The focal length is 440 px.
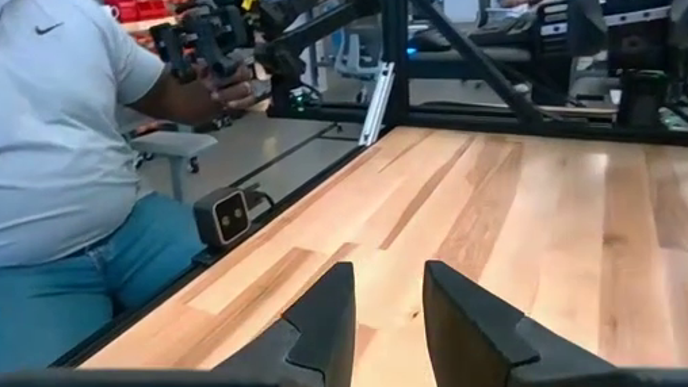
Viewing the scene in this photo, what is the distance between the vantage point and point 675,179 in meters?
0.505

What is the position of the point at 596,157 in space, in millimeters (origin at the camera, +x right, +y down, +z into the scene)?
(329, -46, 574)

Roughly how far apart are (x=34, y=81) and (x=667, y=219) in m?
0.761

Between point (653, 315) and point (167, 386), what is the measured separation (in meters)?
0.369

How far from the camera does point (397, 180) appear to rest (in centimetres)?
55.3

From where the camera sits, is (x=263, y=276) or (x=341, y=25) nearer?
(x=263, y=276)

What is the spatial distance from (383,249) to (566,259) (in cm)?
15.9

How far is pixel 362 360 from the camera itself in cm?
29.1

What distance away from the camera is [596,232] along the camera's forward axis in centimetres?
41.6

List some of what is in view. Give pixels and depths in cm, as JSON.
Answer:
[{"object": "seated person", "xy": [14, 164], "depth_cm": 57.2}]

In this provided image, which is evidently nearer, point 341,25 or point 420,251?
point 420,251

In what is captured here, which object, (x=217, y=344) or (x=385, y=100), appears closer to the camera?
(x=217, y=344)

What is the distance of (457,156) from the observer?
0.616m

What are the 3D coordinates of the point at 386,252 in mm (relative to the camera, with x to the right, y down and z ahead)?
(40, 55, 410)

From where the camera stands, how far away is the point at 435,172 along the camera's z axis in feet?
1.874

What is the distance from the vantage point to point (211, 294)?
36.8 centimetres

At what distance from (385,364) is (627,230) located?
0.924 feet

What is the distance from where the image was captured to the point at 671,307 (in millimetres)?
316
